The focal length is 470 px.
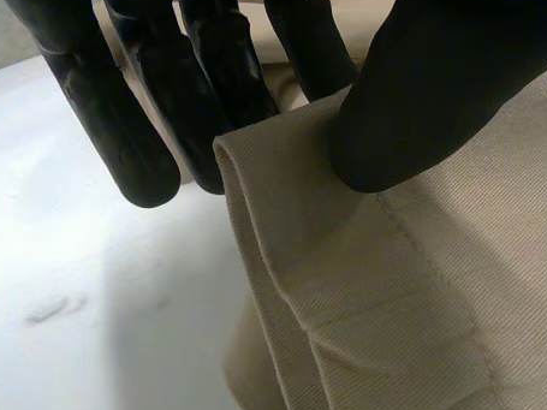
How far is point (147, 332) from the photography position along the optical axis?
6.86 inches

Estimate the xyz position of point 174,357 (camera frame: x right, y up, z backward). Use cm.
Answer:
(-3.4, -5.3, -16.3)

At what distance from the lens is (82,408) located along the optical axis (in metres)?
0.156

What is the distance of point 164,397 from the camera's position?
0.152 m

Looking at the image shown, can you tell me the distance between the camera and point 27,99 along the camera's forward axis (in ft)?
1.652

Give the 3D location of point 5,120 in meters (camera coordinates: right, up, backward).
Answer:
(-0.264, 0.083, -0.461)

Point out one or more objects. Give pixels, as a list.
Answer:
- hem (369, 326)

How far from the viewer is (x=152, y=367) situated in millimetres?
162

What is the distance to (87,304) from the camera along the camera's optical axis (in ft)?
0.632

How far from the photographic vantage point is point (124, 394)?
0.156m

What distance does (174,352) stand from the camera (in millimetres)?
165
